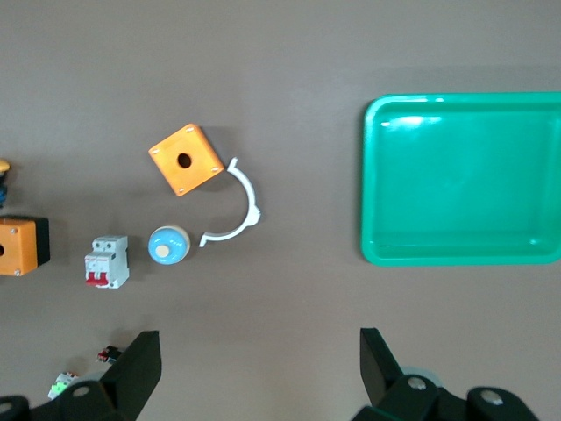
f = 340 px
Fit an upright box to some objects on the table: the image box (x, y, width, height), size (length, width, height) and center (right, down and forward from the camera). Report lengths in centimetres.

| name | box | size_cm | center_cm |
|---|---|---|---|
| white circuit breaker | [85, 235, 45, 54] | [8.2, 4.1, 6.9] | [-26.9, 8.1, 53.4] |
| blue round button | [148, 225, 42, 40] | [5.7, 5.7, 4.1] | [-17.5, 5.5, 54.2] |
| white curved plastic part | [199, 157, 62, 90] | [14.9, 7.3, 1.6] | [-6.9, 0.0, 54.3] |

